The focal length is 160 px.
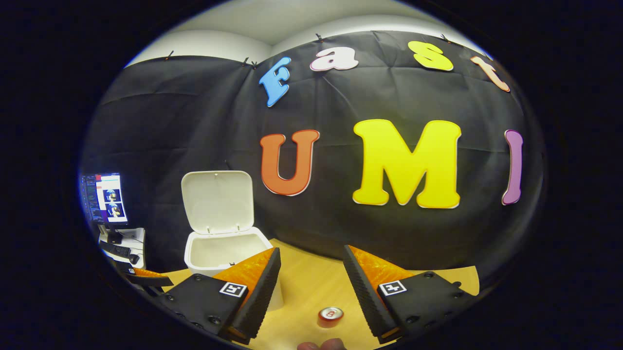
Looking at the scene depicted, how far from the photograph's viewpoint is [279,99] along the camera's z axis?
0.625m

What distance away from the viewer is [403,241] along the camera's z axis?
0.409 metres

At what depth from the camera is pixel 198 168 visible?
0.667m

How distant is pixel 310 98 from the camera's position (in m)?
0.536

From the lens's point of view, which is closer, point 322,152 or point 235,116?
point 322,152

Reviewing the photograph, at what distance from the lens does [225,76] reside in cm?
64.4

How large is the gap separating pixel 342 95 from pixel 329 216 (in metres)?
0.501

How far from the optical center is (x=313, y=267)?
1.818 feet

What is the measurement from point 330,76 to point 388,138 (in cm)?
37.9

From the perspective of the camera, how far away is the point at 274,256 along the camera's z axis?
126 millimetres

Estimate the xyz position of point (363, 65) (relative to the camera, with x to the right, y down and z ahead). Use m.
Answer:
(0.206, -0.523, 0.440)

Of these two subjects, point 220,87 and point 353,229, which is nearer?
point 353,229

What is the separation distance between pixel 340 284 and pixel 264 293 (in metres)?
0.523

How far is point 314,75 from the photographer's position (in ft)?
1.737

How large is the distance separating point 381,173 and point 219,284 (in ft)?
1.499

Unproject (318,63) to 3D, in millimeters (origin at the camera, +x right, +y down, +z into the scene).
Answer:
(29, -602, 523)

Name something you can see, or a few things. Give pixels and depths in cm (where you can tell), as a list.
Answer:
- upright red pop can [331, 315]
- lid [217, 201]: 36.0 cm
- monitor [104, 199]
- bin [219, 250]

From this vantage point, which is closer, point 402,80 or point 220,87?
point 402,80
